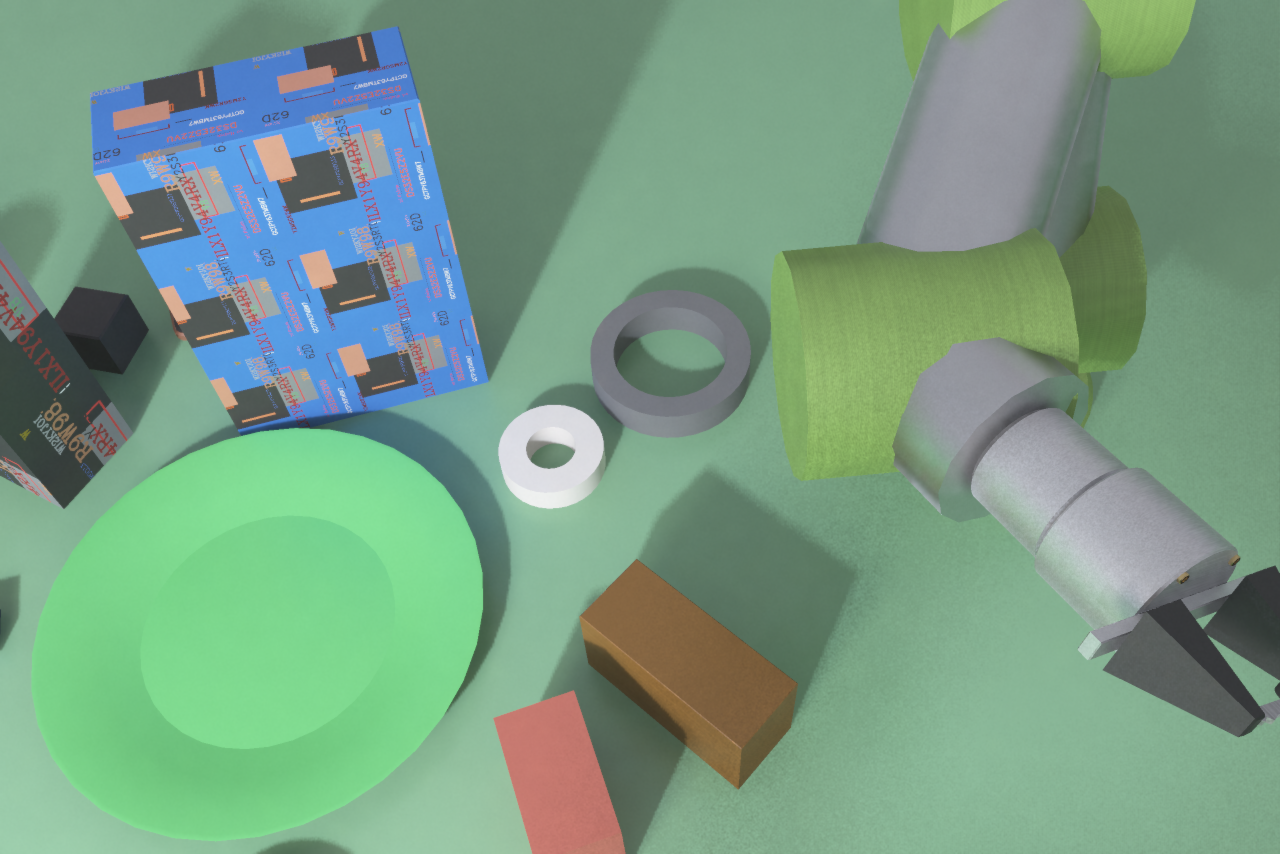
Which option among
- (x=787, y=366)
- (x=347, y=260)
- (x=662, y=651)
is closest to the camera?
(x=787, y=366)

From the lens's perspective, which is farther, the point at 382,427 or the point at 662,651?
the point at 382,427

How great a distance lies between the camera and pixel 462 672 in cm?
68.1

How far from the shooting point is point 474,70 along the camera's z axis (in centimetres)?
101.1

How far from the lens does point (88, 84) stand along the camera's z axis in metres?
1.023

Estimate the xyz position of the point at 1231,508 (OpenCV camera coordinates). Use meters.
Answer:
(0.366, 0.050, 0.743)

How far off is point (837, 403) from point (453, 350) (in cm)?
34.6

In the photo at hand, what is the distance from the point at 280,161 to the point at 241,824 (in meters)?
0.351

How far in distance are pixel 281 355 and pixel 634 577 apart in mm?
266

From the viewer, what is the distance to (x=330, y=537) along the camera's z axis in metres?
0.755

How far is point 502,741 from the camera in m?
0.607

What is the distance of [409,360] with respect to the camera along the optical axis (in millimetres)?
782

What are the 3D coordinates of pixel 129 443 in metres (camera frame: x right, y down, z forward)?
(-0.343, 0.011, 0.808)

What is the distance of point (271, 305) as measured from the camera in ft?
2.323

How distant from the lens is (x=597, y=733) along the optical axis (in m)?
0.679

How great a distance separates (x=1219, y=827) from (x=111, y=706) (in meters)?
0.614

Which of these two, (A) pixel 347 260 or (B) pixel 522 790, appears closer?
(B) pixel 522 790

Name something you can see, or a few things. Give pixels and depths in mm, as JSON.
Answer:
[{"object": "plate", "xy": [257, 634], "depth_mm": 719}]
